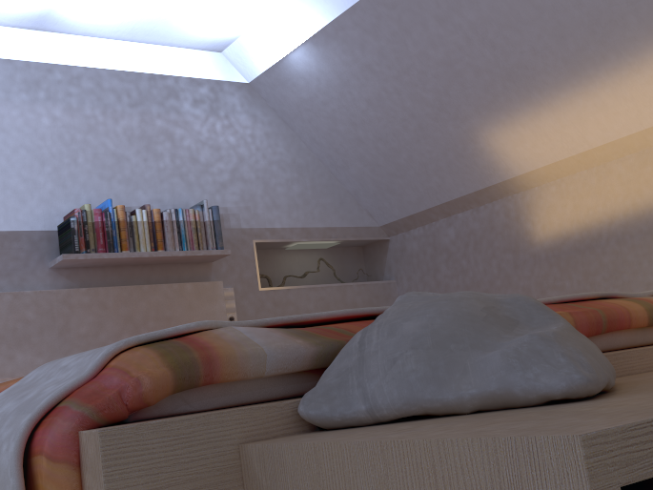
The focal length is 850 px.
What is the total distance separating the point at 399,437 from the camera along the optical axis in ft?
3.28

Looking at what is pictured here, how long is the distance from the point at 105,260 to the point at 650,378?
10.4ft

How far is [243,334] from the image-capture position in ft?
4.82

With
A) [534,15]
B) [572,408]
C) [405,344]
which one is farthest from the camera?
[534,15]

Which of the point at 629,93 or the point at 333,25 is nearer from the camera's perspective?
the point at 629,93

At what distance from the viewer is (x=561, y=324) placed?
143 cm

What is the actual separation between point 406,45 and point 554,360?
10.7 feet

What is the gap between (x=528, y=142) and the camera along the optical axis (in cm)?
431

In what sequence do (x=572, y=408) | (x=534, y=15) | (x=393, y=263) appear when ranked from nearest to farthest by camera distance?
(x=572, y=408) → (x=534, y=15) → (x=393, y=263)

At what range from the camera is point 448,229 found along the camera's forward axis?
16.6 ft

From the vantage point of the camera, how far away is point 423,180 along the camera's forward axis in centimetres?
493

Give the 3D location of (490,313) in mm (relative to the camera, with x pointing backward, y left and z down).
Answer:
(-1455, -282, 118)

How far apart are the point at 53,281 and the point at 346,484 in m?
3.46

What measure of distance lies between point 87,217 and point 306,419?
10.3 feet

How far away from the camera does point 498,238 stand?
15.5ft

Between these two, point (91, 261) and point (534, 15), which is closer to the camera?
point (534, 15)

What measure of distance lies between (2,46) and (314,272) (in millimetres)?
2194

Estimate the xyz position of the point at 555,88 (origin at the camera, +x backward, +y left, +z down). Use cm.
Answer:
(-399, -107, -73)

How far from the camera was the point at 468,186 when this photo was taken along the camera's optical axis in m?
4.77

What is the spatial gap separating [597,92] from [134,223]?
2.33 m

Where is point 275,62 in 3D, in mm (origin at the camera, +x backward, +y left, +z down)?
(-4873, 290, -1045)

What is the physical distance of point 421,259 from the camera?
5255mm

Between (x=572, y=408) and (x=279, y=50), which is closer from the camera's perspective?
(x=572, y=408)
